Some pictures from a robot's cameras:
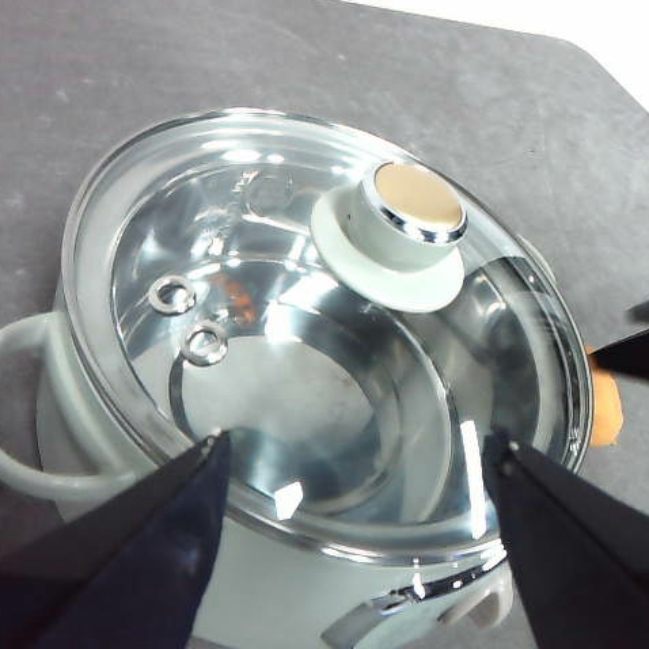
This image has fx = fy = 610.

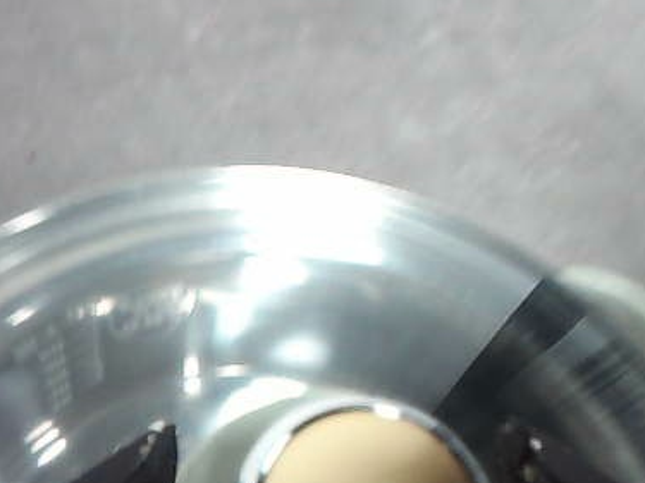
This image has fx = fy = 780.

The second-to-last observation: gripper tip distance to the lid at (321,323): 24.9 centimeters
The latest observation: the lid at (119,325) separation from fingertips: 11.1 centimeters
